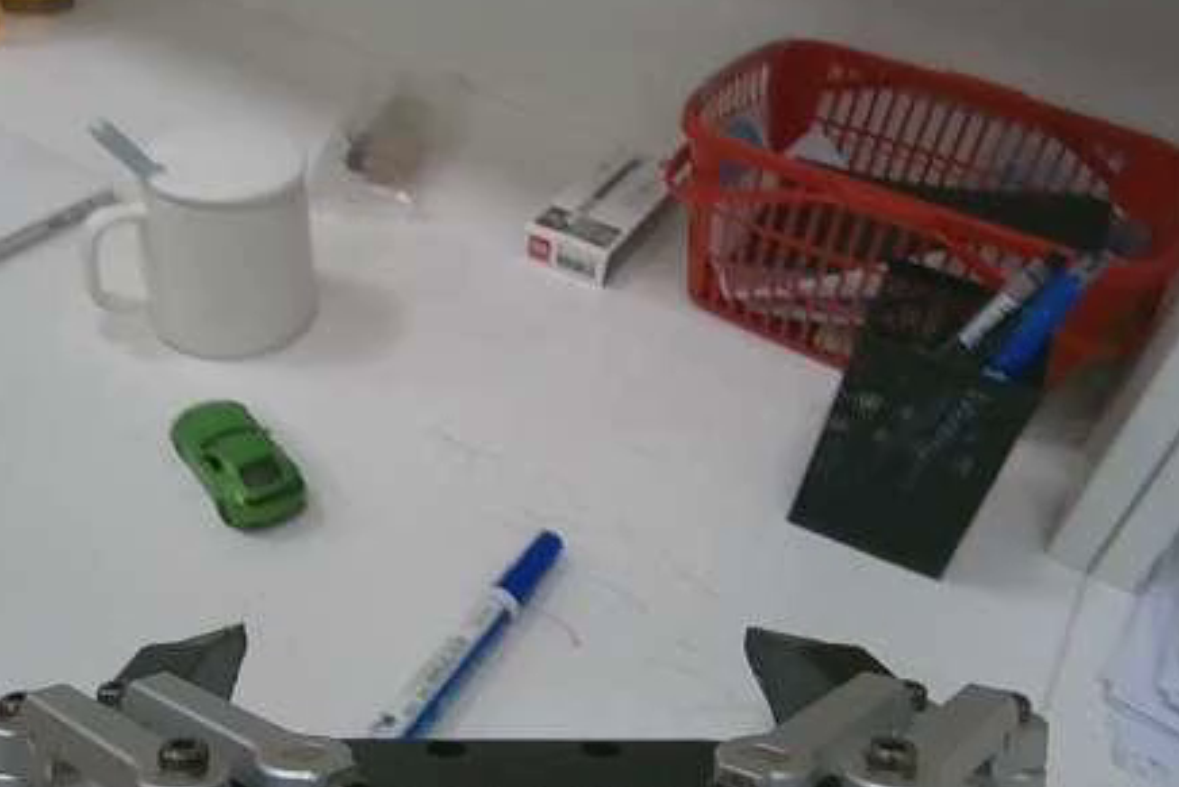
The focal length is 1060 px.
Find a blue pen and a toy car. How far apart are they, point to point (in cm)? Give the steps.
Blue pen: at (466, 626), depth: about 42.8 cm
Toy car: at (242, 461), depth: about 46.8 cm
Gap in the image plane: about 11.8 cm
Depth gap = 46.8 - 42.8 = 4.0 cm
Straight-line distance = sqrt(gap in the image plane^2 + depth gap^2) = sqrt(11.8^2 + 4.0^2) = 12.5 cm
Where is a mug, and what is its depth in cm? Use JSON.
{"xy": [231, 250], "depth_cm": 52.0}
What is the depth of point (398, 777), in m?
0.135
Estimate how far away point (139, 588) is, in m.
0.440
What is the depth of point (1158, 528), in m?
0.451
